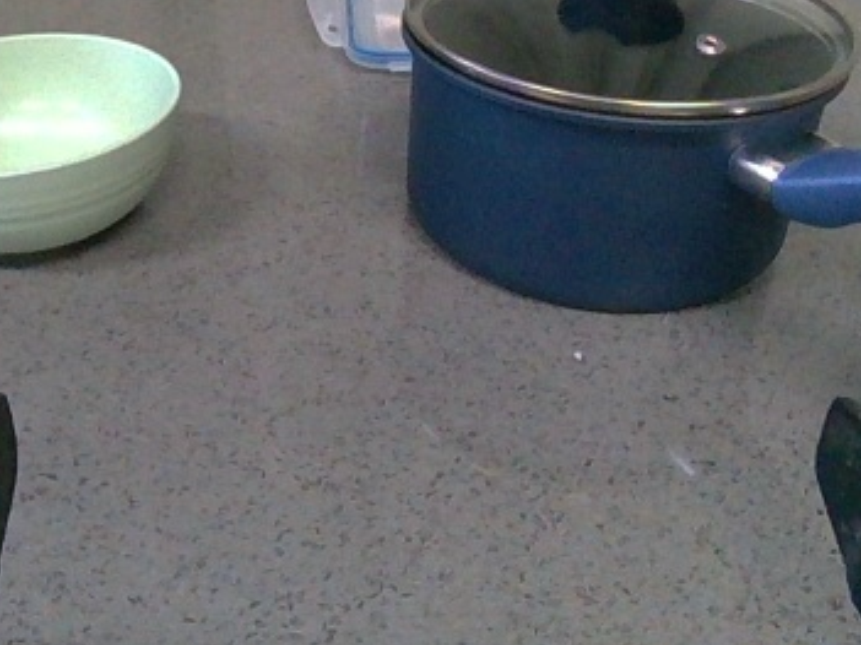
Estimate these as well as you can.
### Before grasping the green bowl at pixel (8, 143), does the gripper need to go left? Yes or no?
Yes

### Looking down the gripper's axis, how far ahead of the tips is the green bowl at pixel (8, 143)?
324 millimetres

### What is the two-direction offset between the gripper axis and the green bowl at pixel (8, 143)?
150 millimetres to the left and 130 millimetres down

